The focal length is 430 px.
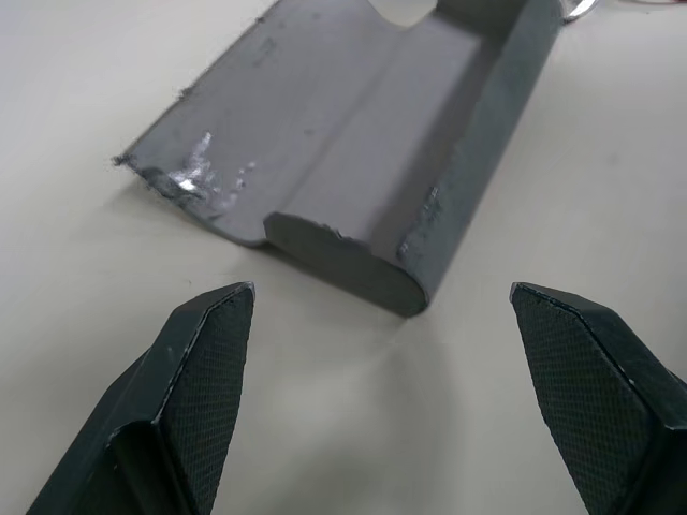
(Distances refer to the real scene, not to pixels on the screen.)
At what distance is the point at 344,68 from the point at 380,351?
140 millimetres

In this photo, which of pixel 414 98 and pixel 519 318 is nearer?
pixel 519 318

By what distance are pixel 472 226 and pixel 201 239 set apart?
0.101m

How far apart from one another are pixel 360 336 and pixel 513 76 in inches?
4.24

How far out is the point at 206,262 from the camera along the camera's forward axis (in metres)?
0.155

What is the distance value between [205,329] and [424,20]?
0.206 m

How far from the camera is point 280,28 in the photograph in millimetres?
205

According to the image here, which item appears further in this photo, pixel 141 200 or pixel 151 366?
pixel 141 200

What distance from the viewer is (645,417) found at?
0.188 ft

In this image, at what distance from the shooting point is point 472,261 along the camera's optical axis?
14.3 cm

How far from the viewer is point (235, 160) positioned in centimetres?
17.8

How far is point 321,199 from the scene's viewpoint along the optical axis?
0.539ft

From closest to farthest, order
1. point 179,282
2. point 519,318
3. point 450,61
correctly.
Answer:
point 519,318, point 179,282, point 450,61

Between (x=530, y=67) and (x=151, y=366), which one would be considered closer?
(x=151, y=366)

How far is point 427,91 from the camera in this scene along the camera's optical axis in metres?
0.189

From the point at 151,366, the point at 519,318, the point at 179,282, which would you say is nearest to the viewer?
the point at 151,366

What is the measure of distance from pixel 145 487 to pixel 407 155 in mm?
145

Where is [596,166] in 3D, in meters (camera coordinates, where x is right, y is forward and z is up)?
(0.096, 0.160, 0.035)

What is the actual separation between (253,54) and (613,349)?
191 mm

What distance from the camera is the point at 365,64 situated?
0.202m

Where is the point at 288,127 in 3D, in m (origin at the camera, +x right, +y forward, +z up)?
(-0.025, 0.185, 0.058)

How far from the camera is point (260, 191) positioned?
0.170 meters

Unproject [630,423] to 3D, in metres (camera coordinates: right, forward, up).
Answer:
(0.041, 0.060, -0.024)
